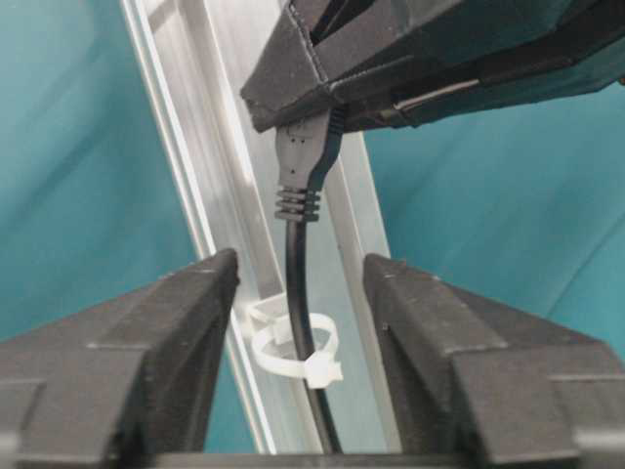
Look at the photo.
[request] Tell me the distance from the camera to the grooved silver rail located at (185, 148). (Unit: inches) A rough figure will do.
[reply] Roughly 8 in.
[request] Find the distance between point (61, 367) and the camera. (Unit: inches) A rough figure will do.
[reply] Roughly 3 in.
[request] checking depth order, point (204, 136) or point (516, 249) nearer the camera?
[reply] Point (204, 136).
[request] is point (581, 450) nearer to camera compared to point (389, 141)
Return a boolean.
[reply] True
[request] 18 in — is point (425, 214) closer than that to the camera? Return a boolean.
[reply] True
[request] distance camera point (100, 342)
(Unit: inches) A rough figure will do.
[reply] Roughly 3 in.
[request] In three-dimensional space, how far apart are the grooved silver rail located at (185, 148) and point (61, 367)? (Unit: inches) A rough figure will do.
[reply] Roughly 5 in.
